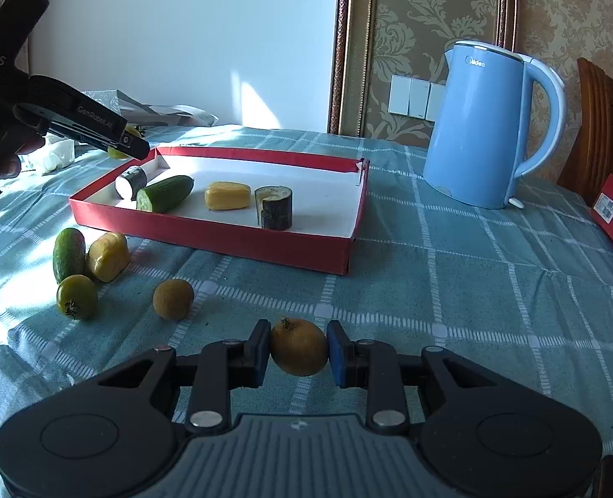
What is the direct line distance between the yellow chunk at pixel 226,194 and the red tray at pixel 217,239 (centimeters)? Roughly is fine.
approx. 8 centimeters
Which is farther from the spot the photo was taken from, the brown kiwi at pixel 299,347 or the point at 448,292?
the point at 448,292
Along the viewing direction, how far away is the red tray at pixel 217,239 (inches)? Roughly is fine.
approx. 10 inches
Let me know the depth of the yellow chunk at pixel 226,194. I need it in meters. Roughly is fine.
approx. 0.31 meters
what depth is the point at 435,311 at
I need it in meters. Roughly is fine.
approx. 0.23 meters
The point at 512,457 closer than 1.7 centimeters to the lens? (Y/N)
N
